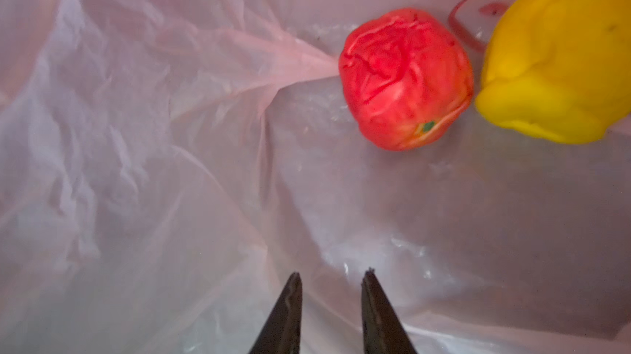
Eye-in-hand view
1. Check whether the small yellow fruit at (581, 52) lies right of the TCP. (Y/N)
Y.
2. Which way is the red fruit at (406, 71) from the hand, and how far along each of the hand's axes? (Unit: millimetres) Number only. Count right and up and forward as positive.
42, 64, 68
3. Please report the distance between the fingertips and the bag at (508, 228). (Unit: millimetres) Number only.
112
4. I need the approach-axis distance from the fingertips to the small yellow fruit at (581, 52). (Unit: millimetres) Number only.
41
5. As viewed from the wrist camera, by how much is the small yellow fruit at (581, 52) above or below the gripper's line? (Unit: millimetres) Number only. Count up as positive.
76
